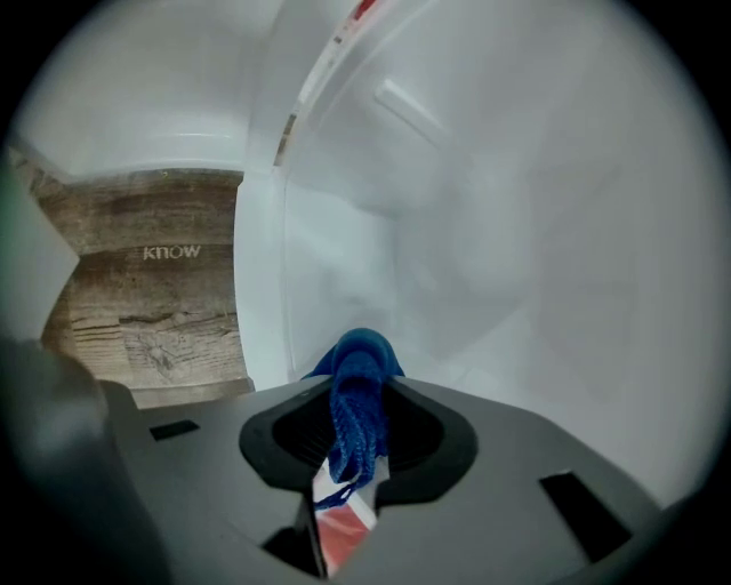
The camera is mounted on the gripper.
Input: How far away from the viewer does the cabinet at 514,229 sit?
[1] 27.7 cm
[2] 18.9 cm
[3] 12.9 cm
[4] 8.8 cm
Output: [3] 12.9 cm
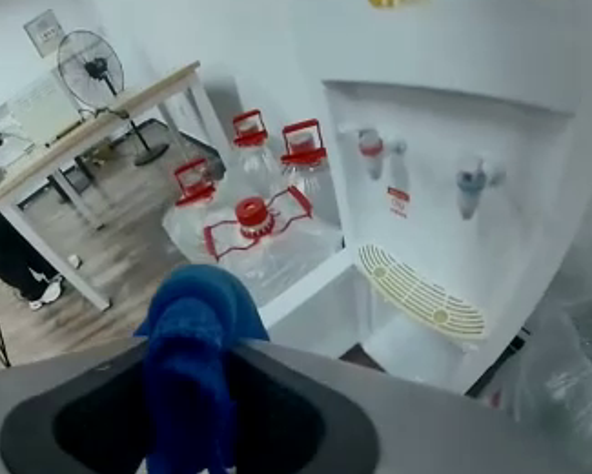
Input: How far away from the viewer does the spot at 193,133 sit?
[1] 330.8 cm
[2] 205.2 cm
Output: [2] 205.2 cm
